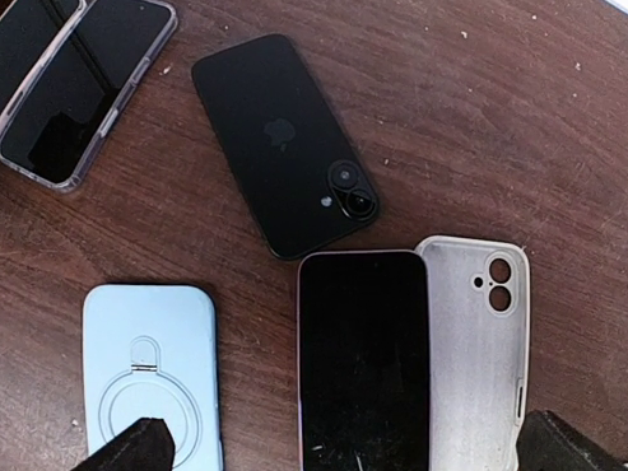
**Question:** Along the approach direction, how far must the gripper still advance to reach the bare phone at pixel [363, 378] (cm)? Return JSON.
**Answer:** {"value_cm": 10.4}

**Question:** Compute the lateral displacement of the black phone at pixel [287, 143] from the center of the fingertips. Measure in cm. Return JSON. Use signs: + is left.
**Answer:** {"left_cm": 3.2}

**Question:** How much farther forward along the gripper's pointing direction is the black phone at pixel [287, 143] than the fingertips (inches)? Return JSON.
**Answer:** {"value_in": 7.4}

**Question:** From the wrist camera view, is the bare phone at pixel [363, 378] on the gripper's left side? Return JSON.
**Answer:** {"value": false}

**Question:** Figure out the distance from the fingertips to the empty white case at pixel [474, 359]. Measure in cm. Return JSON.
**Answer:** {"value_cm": 16.8}

